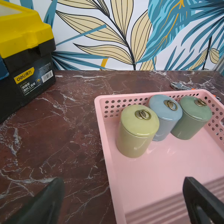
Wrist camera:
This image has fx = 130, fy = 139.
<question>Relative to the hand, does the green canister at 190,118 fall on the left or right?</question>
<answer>Right</answer>
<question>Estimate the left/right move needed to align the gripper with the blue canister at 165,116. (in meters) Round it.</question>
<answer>Right by 0.09 meters</answer>
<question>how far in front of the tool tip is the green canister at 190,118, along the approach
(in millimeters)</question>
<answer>192 millimeters</answer>
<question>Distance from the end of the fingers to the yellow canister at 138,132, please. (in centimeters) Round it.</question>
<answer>14 centimeters</answer>
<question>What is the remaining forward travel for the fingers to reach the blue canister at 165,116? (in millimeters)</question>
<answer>172 millimeters</answer>
